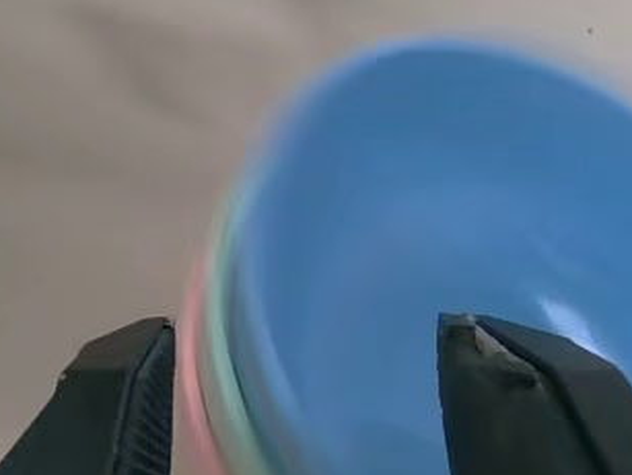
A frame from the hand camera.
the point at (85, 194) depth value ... 236 millimetres.
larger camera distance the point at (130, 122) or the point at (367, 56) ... The point at (130, 122).
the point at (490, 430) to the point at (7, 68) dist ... 218 millimetres.
